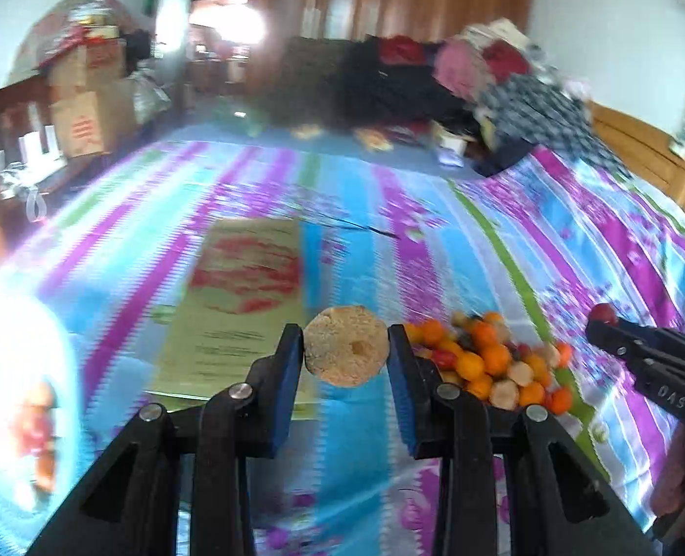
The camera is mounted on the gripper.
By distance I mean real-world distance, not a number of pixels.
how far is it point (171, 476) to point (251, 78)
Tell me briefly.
Straight line: 85.0 in.
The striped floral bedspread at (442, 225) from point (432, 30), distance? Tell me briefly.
Around 67.0 in, point to point.
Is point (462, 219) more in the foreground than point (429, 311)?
Nope.
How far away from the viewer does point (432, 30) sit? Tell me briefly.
Estimated at 55.5 in.
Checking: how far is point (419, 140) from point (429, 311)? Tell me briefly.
Just about 52.1 in.
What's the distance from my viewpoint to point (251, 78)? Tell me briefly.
Roughly 63.7 in.
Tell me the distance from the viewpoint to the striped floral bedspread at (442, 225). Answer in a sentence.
It's 26.6 in away.
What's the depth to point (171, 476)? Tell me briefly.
Roughly 2.1 in.
